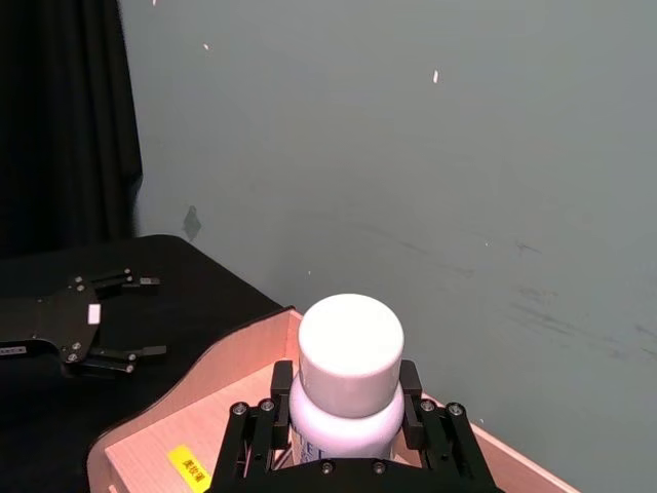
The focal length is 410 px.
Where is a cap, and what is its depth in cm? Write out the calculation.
Pixel: (350, 334)
Endpoints: (351, 294), (351, 417)
Apparent size = 417 - 294 = 123 px
True size ≈ 4.0 cm
Depth = focal length · true size / apparent size = 410 · 4.0 / 123 = 13.3 cm
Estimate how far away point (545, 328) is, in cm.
38.6
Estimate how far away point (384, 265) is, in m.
0.51
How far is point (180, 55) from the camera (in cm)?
72.8
